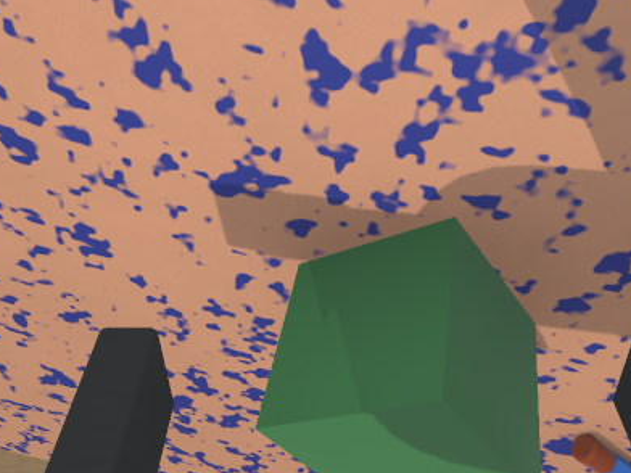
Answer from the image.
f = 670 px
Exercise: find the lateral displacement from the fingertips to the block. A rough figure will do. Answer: right: 3 mm
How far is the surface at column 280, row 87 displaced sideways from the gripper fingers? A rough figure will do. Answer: left: 22 mm
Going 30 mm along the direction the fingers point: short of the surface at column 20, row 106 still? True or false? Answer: true
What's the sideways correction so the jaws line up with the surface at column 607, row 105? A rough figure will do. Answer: right: 39 mm
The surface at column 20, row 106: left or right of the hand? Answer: left
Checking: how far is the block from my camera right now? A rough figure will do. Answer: 128 mm
